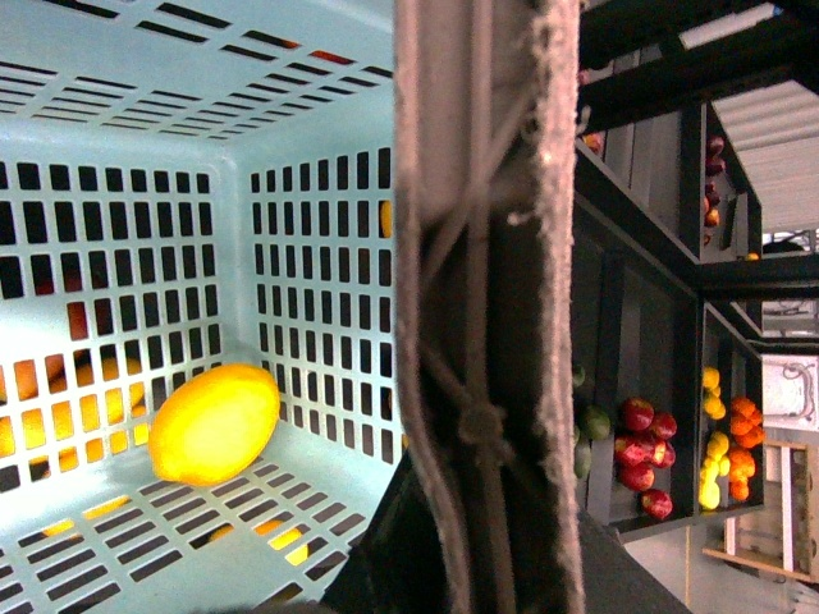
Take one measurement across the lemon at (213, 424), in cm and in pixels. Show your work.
True size ≈ 6.3 cm
Edge pixels: (177, 388), (252, 463)
Apparent size = √((252 - 177)² + (463 - 388)²) = 106 px
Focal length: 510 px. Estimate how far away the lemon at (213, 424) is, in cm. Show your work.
Distance from the camera = focal length · true size / apparent size = 510 · 6.3 / 106 = 30.3 cm
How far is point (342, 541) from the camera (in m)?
0.260
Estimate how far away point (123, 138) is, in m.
0.272
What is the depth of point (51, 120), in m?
0.240
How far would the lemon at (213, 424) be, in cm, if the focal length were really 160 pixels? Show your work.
Distance from the camera = focal length · true size / apparent size = 160 · 6.3 / 106 = 9.5 cm
